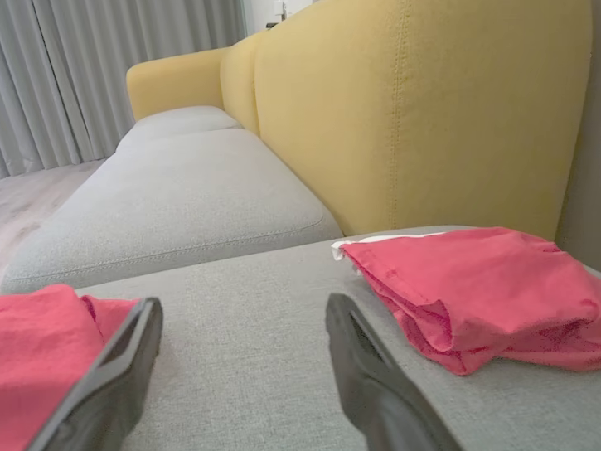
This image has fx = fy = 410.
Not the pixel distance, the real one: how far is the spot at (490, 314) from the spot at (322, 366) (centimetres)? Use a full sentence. The Euclidean distance from the spot at (490, 314) to the spot at (322, 366) measures 10.6 centimeters.
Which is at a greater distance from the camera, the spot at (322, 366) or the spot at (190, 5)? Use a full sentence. Depth comparison of the spot at (322, 366) and the spot at (190, 5): the farther is the spot at (190, 5).
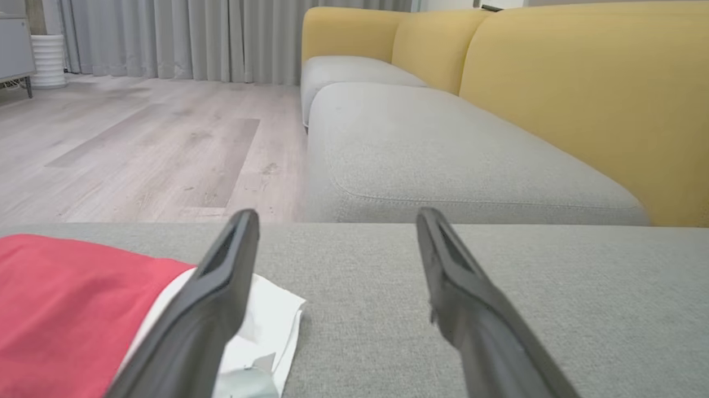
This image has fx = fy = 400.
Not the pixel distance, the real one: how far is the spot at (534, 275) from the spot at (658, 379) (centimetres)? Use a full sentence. The Euclidean distance from the spot at (534, 275) to the spot at (658, 379) measures 11.3 centimeters.
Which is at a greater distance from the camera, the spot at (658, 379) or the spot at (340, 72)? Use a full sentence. Depth comparison of the spot at (658, 379) and the spot at (340, 72): the farther is the spot at (340, 72).
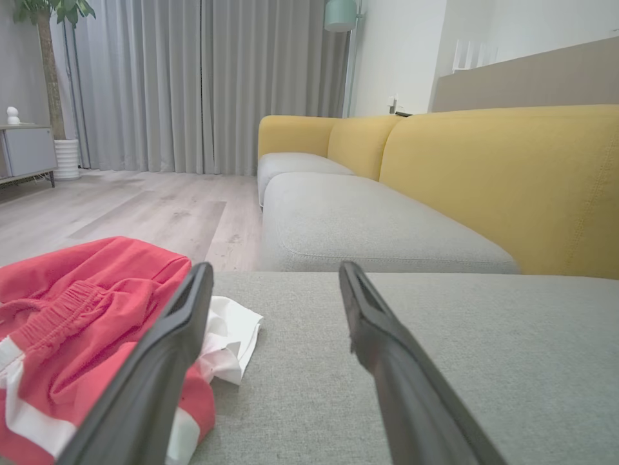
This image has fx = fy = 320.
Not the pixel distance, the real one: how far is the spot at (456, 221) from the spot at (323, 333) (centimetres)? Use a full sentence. The Euclidean distance from the spot at (456, 221) to the spot at (323, 333) measures 78.6 centimeters.
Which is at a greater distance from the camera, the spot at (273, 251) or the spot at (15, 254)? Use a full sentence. Depth comparison of the spot at (273, 251) and the spot at (15, 254): the farther is the spot at (15, 254).
